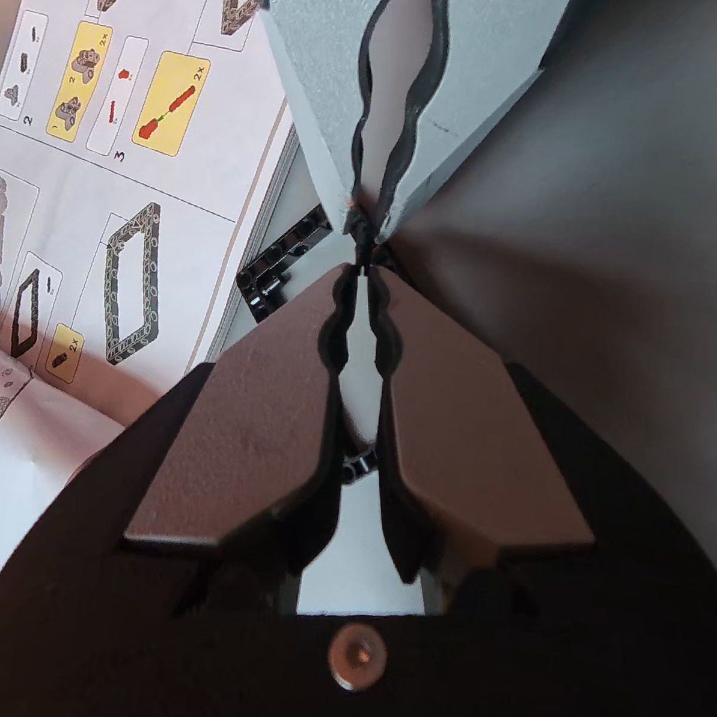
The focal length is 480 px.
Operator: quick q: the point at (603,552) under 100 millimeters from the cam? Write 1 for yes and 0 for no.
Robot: 1
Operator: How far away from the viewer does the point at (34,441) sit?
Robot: Approximately 177 millimeters.
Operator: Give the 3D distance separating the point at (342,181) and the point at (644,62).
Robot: Approximately 95 millimeters.
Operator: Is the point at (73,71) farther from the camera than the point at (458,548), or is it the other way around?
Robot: The point at (73,71).
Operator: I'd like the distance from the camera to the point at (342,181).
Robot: Approximately 123 millimeters.
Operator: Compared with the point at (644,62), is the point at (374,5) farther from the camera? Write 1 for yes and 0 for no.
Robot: 0
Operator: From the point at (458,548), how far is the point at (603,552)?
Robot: Approximately 19 millimeters.
